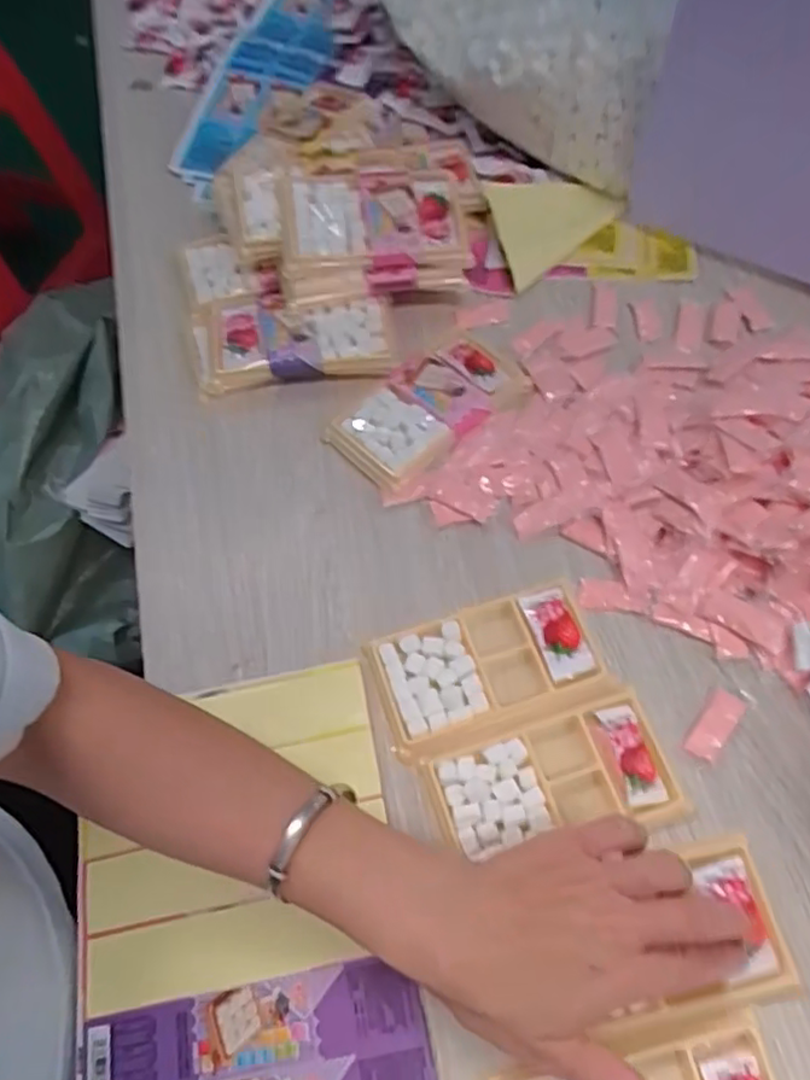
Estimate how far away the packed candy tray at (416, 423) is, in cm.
50.7
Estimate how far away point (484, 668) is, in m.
0.425
